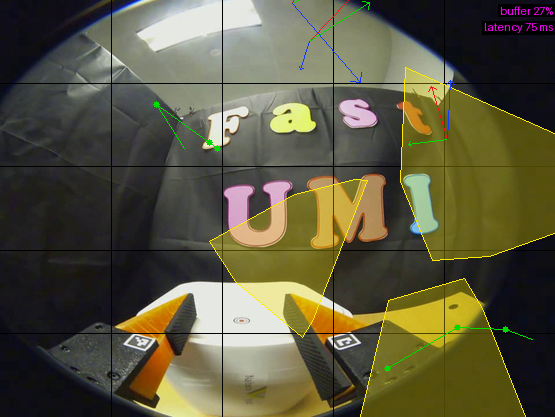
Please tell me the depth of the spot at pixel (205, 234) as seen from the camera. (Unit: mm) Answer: 772
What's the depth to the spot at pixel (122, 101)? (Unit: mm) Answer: 453
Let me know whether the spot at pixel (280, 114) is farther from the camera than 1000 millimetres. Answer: nope
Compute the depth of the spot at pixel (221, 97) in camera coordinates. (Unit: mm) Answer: 1758
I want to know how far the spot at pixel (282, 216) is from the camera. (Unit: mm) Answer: 713
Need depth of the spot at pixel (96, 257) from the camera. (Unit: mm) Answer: 409
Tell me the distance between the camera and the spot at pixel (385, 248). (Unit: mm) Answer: 621
